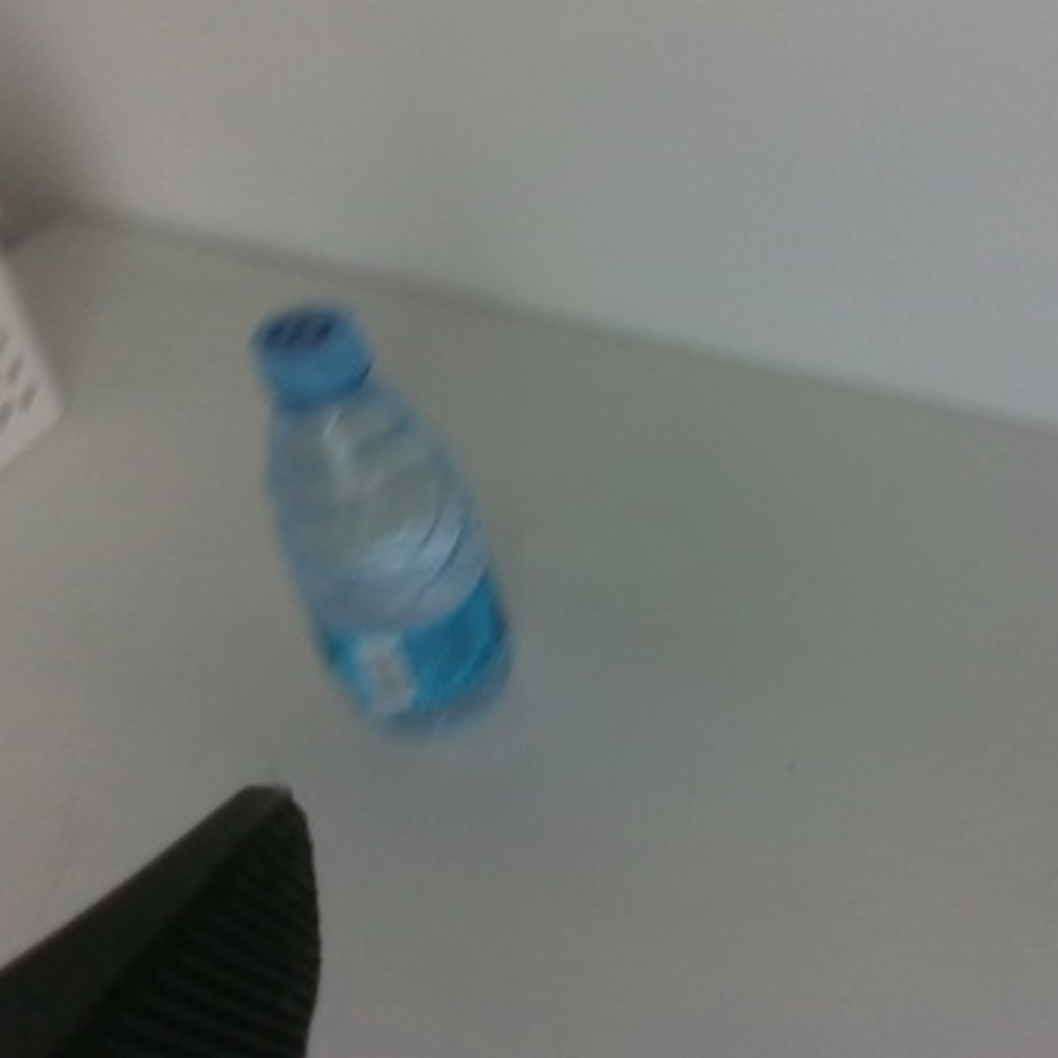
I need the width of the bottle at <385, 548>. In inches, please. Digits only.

2.4

